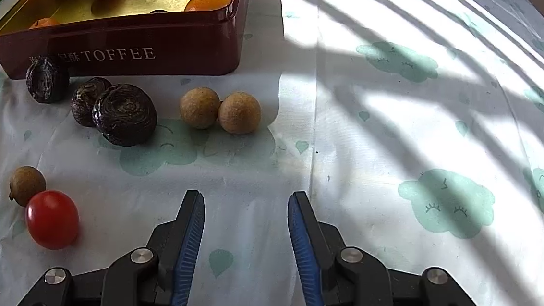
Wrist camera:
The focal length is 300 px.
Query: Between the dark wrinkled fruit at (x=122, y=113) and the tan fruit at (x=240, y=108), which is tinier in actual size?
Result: tan fruit
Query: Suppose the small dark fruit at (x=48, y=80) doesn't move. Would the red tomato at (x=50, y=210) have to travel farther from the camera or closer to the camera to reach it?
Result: farther
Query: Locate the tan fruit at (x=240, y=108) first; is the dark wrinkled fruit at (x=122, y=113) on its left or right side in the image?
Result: left
